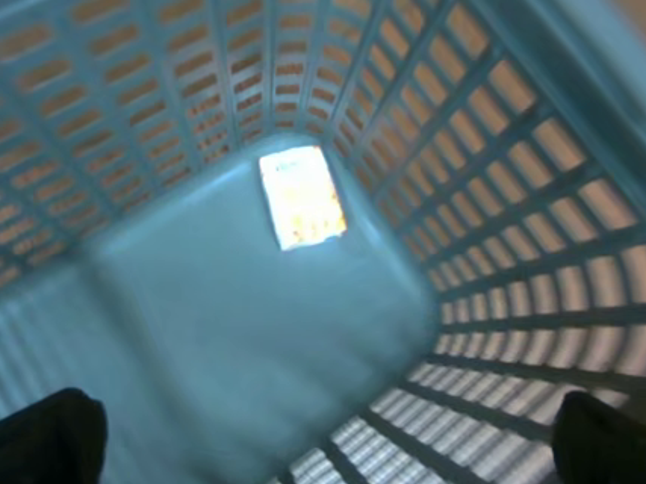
Q: Of the two, pixel column 589, row 55 and pixel column 96, row 445, which one is farther back? Format: JSON
A: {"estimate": "pixel column 589, row 55"}
Q: Give an estimate of the distance between pixel column 507, row 133 and pixel column 589, row 55. (in inches) Format: JSON
A: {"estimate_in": 2.3}
Q: how far is it pixel column 47, row 67 to pixel column 569, row 449
(in inches) Format: JSON
A: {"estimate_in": 9.9}
Q: Is pixel column 47, row 67 less than 12 inches from the camera? Format: JSON
A: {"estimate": true}
Q: Range to pixel column 253, row 397? (in inches) Format: JSON
A: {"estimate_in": 14.9}
